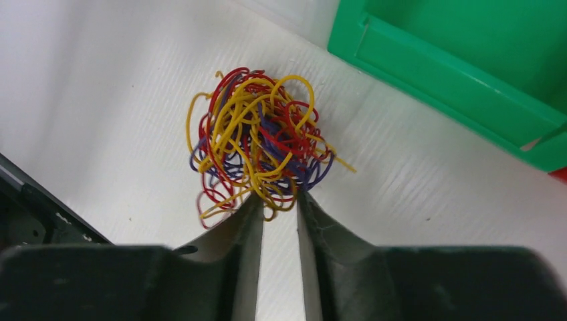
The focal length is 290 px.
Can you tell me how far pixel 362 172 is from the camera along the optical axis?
0.185 metres

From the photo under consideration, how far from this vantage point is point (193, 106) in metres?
0.212

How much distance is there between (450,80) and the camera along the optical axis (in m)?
0.131

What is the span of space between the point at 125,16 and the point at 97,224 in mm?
178

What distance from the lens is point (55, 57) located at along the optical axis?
0.795ft

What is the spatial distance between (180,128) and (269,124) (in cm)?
9.6

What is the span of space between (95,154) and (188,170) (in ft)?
0.302

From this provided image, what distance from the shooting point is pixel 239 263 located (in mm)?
80

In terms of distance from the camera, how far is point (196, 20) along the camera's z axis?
0.660ft

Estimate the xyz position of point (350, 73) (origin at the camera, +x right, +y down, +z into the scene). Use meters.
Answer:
(0.042, -0.054, 0.178)

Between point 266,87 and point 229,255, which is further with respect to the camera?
point 266,87

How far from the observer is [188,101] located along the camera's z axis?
21.3 centimetres

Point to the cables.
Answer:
(257, 150)

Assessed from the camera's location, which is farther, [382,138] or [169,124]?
[169,124]

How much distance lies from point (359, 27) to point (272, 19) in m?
0.070

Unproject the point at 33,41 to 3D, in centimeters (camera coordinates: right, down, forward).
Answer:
(-21.4, -10.4, 24.7)

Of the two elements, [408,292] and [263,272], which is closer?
[408,292]

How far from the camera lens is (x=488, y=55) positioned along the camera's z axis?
0.507 feet
